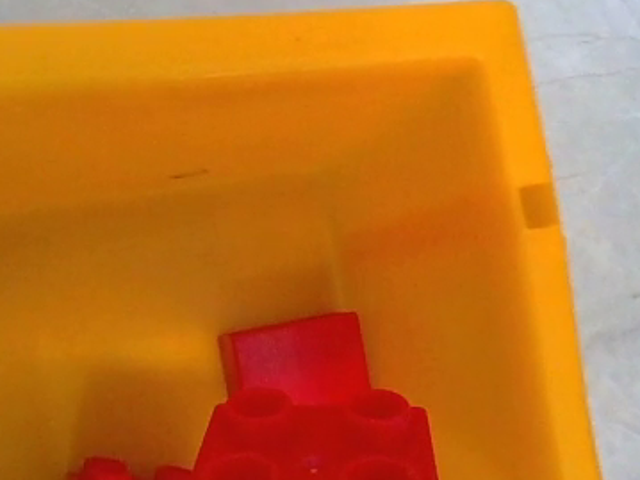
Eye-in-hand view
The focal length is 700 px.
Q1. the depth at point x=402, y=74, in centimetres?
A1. It's roughly 11.5 centimetres from the lens.

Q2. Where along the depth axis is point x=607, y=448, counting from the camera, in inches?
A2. Estimated at 8.2 inches.

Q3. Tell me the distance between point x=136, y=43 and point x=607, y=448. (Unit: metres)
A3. Approximately 0.182 metres.

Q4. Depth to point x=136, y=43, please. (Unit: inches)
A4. I'd estimate 3.9 inches.

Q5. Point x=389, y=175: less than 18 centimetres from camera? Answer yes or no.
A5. Yes.

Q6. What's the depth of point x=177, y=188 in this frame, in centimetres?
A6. 16.4 centimetres from the camera.

